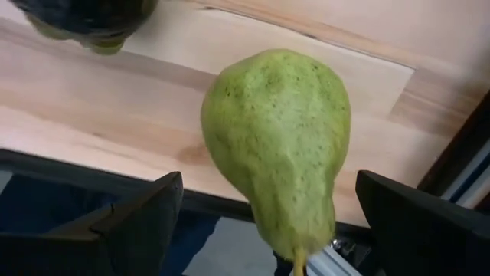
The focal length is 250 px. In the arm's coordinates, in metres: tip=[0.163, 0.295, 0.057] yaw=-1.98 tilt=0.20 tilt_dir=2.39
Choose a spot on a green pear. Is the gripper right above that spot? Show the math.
Green pear: at (279, 149)
Where the gripper would land: (273, 179)
Gap right in the image ≈ 0.001 m
Gap up in the image ≈ 0.020 m
Image right, in the arm's axes = (cos(yaw), sin(yaw)) = (cos(-1.98), sin(-1.98)) = (-0.398, -0.917)
Image up, in the arm's axes = (-sin(yaw), cos(yaw)) = (0.917, -0.398)
Move = gap right · image right + gap up · image up = 0.001 · (-0.398, -0.917) + 0.020 · (0.917, -0.398) = (0.018, -0.009) m
New position = tip + move = (0.163, 0.295) + (0.018, -0.009) = (0.181, 0.286) m
Distance to move = √(0.018² + (-0.009)²) = 0.02012 m
Lined up (within 0.02 m)? 0.02012 ≥ 0.02, so no
